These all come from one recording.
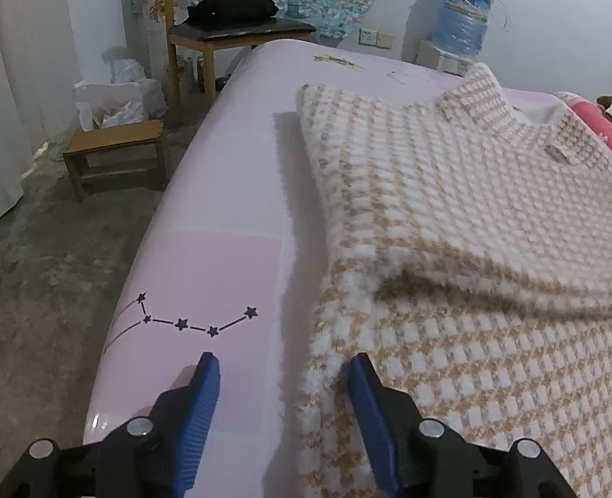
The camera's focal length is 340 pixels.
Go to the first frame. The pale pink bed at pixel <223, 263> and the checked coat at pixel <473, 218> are 13.0 cm apart.
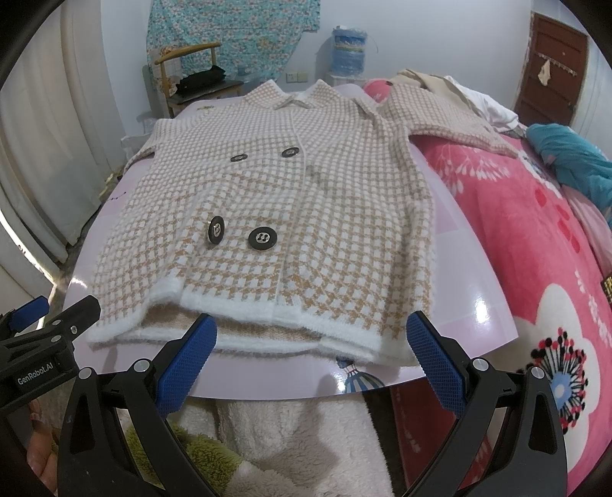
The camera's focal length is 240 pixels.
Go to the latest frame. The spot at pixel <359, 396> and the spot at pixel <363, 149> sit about 33.9 cm from each other.
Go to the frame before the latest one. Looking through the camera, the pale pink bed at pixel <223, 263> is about 15.6 cm away.
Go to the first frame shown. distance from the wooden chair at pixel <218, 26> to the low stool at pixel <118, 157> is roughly 51.0 cm
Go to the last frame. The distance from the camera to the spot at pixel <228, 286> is 17.8 cm.
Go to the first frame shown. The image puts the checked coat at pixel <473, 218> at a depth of 16.8 cm.
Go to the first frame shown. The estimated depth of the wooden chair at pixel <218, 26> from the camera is 88.2 cm.
